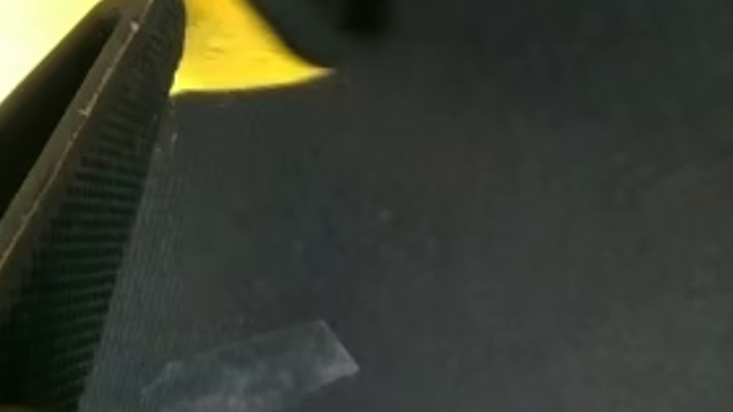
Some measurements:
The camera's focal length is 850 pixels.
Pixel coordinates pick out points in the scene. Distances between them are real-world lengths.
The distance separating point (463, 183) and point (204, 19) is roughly 4.3 inches.
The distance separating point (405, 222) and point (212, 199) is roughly 2.0 inches.
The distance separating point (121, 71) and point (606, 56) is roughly 5.4 inches.
